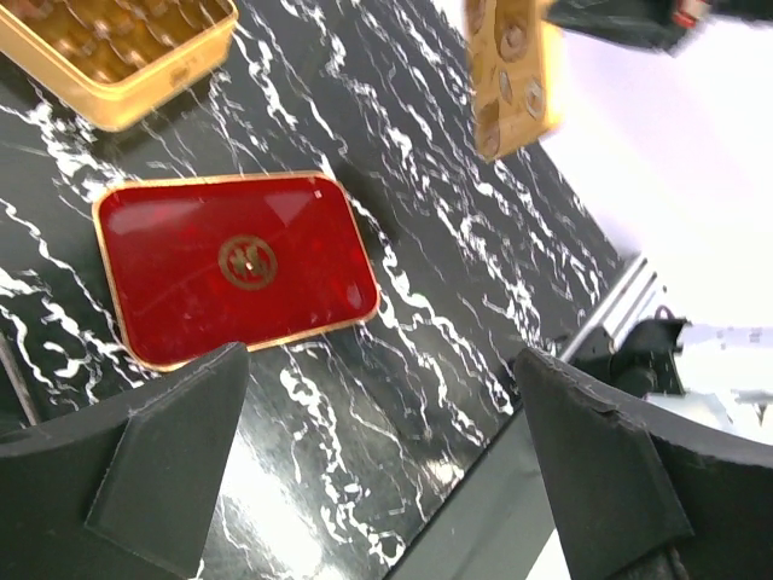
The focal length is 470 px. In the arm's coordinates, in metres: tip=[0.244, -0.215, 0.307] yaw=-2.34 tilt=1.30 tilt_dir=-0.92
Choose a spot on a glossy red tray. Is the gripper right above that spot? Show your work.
Glossy red tray: pixel (254, 260)
Going straight down, the gripper lands at: (213, 437)
Error right in the image ~ 0.013 m
Error up in the image ~ 0.167 m
Image right, in the arm's axes = (cos(yaw), sin(yaw)) = (cos(-2.34), sin(-2.34)) = (-0.696, -0.718)
Image up, in the arm's axes = (-sin(yaw), cos(yaw)) = (0.718, -0.696)
Move = error right * image right + error up * image up = 0.013 * (-0.696, -0.718) + 0.167 * (0.718, -0.696) = (0.111, -0.126) m
Goal = tip + move = (0.244, -0.215) + (0.111, -0.126) = (0.355, -0.341) m
Distance to move = sqrt(0.111**2 + (-0.126)**2) = 0.168 m
Lined up (within 0.02 m)? 0.168 >= 0.02, so no
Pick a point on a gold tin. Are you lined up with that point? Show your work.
Gold tin: pixel (513, 47)
Going straight down, the gripper lands at: (213, 437)
Error right in the image ~ 0.136 m
Error up in the image ~ 0.272 m
Image right, in the arm's axes = (cos(yaw), sin(yaw)) = (cos(-2.34), sin(-2.34)) = (-0.696, -0.718)
Image up, in the arm's axes = (-sin(yaw), cos(yaw)) = (0.718, -0.696)
Move = error right * image right + error up * image up = 0.136 * (-0.696, -0.718) + 0.272 * (0.718, -0.696) = (0.101, -0.287) m
Goal = tip + move = (0.244, -0.215) + (0.101, -0.287) = (0.345, -0.502) m
Distance to move = sqrt(0.101**2 + (-0.287)**2) = 0.304 m
Lined up (within 0.02 m)? 0.304 >= 0.02, so no
